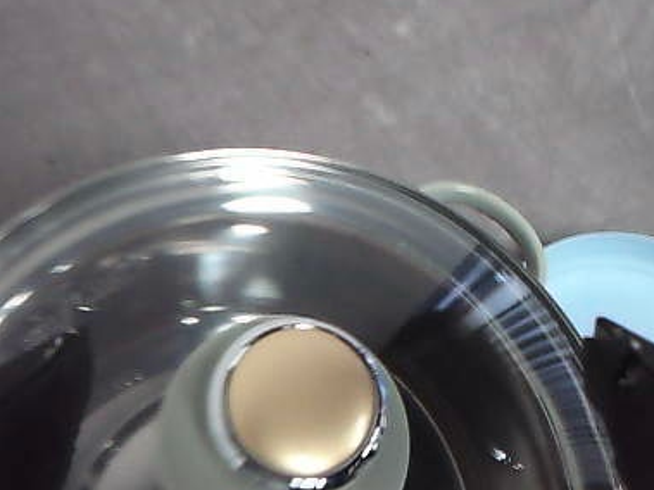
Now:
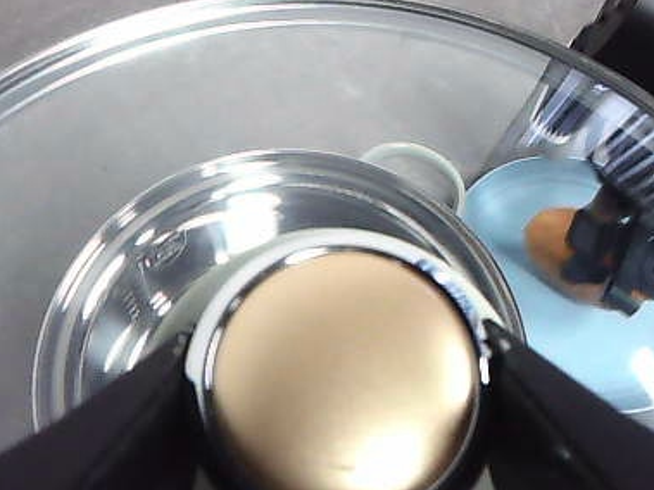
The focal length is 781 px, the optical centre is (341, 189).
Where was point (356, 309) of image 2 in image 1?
moved
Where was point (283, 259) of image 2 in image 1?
moved
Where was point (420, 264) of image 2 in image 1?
moved
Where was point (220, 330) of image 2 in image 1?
moved
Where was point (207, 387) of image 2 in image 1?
moved
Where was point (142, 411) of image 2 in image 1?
on the gripper
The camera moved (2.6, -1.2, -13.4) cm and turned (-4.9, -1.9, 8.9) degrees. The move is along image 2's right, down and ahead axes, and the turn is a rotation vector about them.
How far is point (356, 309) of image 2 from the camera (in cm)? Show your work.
Match in image 1: it moved, so can't triangulate
Depth ≈ 10.6 cm
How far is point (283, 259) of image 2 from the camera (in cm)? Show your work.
Match in image 1: it moved, so can't triangulate
Depth ≈ 11.0 cm
